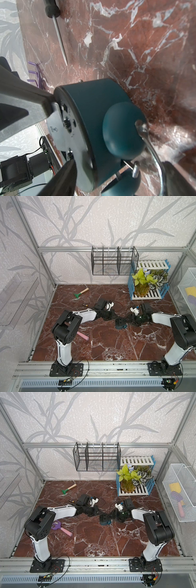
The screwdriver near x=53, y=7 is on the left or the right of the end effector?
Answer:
Left.
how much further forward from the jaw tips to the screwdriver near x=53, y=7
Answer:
17 centimetres.
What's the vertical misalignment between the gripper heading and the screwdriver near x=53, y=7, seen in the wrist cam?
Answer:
10 centimetres up.
